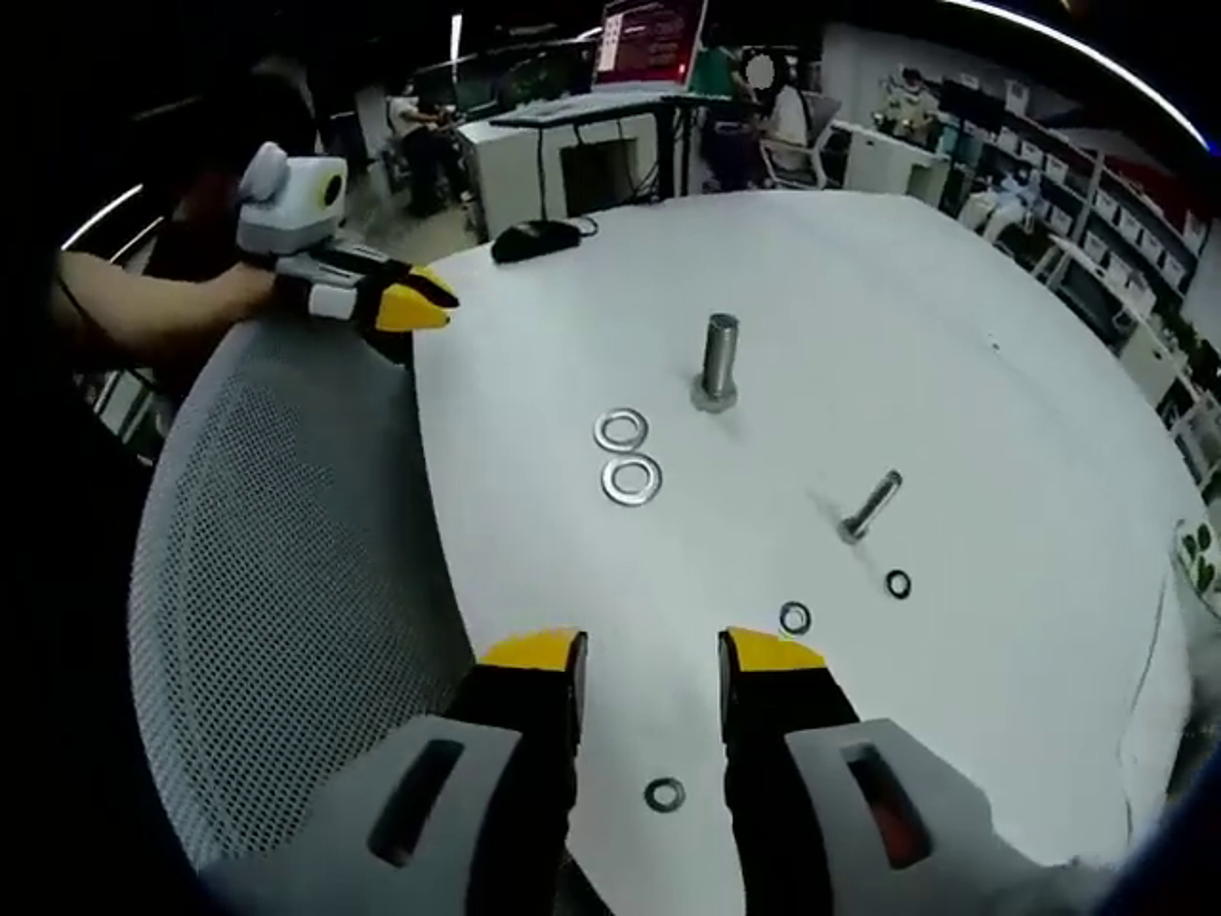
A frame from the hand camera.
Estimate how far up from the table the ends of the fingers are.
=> approx. 6.6 centimetres
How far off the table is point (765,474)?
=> approx. 0.0 centimetres
